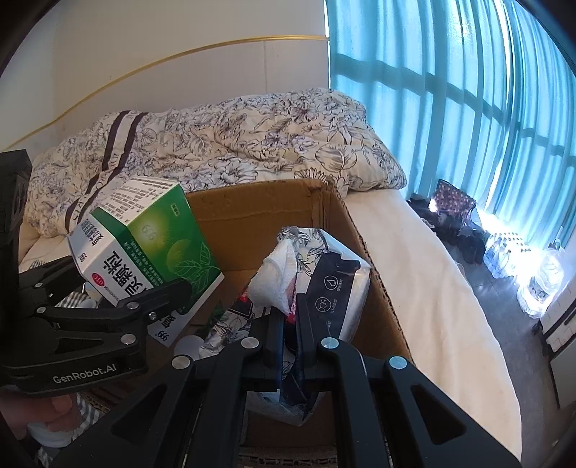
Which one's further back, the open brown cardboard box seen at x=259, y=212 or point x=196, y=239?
the open brown cardboard box seen at x=259, y=212

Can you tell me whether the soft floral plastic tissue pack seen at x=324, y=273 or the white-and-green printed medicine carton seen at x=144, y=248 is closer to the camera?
the white-and-green printed medicine carton

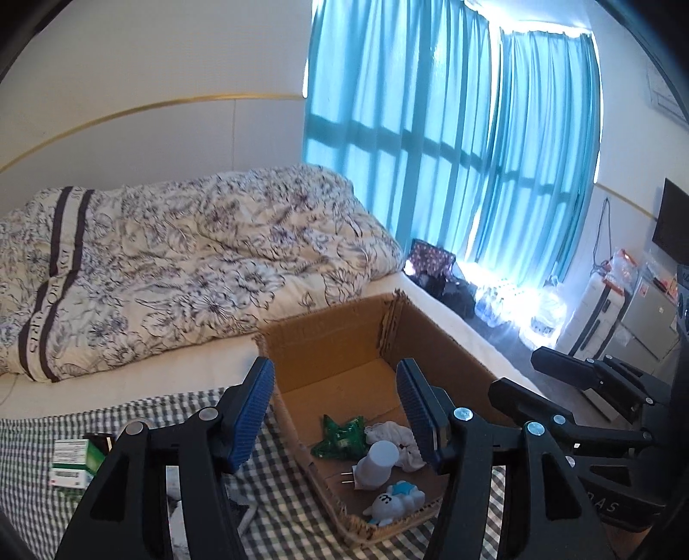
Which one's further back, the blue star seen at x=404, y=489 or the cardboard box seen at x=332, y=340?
the cardboard box

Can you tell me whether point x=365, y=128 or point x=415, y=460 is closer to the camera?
point x=415, y=460

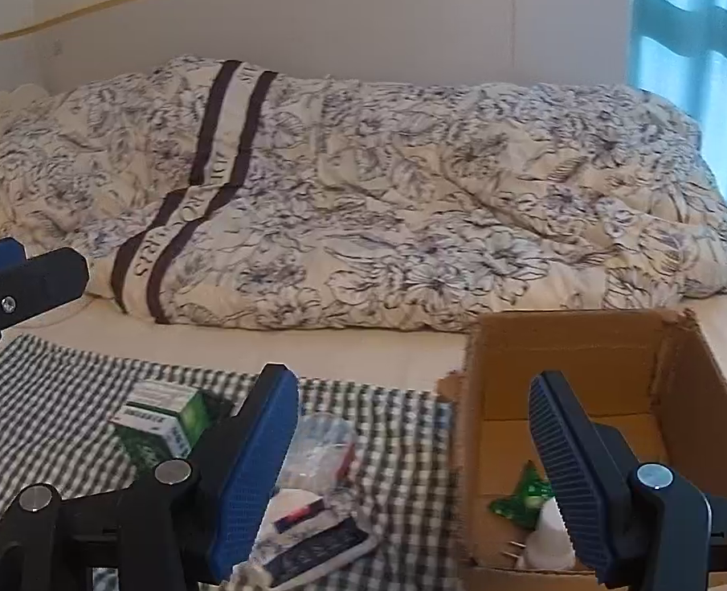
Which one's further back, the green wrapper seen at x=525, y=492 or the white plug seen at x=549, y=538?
the green wrapper

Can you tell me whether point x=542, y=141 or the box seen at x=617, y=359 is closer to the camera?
the box seen at x=617, y=359

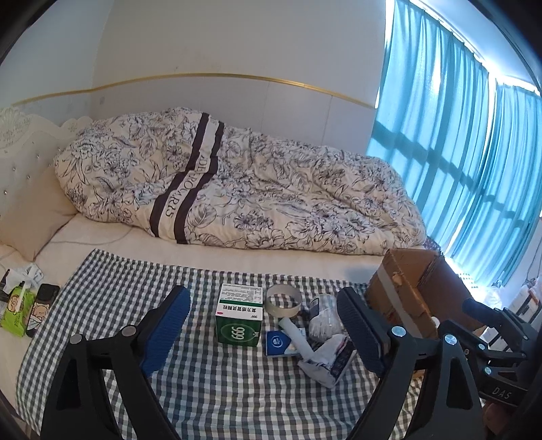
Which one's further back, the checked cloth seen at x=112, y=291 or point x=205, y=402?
the checked cloth seen at x=112, y=291

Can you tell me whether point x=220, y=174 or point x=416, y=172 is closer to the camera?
point x=220, y=174

